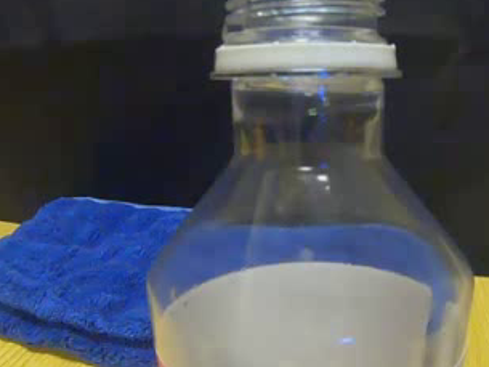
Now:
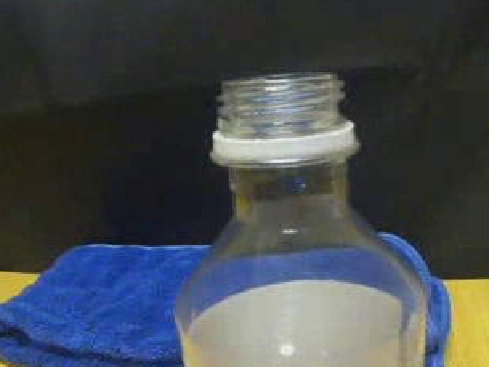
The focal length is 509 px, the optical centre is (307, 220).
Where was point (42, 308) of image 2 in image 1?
[14, 265]
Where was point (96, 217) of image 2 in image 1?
[86, 171]
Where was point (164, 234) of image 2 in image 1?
[157, 194]
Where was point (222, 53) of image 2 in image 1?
hidden
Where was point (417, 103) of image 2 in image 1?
[454, 80]
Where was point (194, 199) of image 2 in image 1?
[195, 161]
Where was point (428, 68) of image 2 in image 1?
[472, 43]
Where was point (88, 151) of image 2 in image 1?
[85, 98]
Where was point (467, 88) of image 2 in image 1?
out of view
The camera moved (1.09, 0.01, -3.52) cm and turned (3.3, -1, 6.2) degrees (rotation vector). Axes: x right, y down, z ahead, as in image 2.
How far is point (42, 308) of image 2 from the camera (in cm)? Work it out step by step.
In image 1: (14, 265)
Lens distortion: too large to triangulate
Depth ≈ 30.5 cm
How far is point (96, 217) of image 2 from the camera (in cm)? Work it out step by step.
In image 1: (86, 171)
Lens distortion: too large to triangulate
Depth ≈ 41.1 cm
